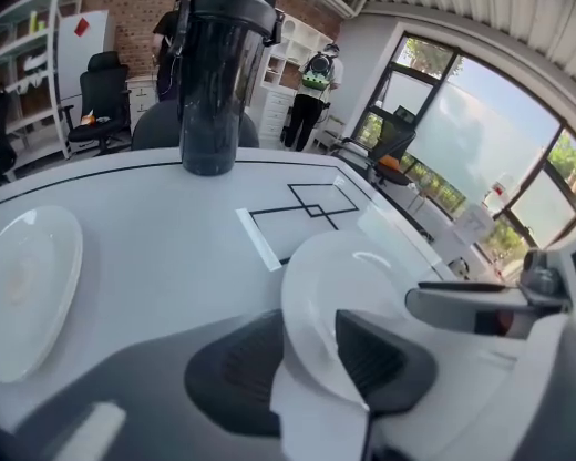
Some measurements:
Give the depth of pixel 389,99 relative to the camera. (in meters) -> about 1.949 m
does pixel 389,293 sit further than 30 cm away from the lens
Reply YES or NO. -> NO
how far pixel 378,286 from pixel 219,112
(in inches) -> about 9.0 in
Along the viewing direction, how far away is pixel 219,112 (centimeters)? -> about 13.5 cm
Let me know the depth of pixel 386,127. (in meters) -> about 1.557 m
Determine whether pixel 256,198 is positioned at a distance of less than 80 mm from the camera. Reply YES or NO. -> NO
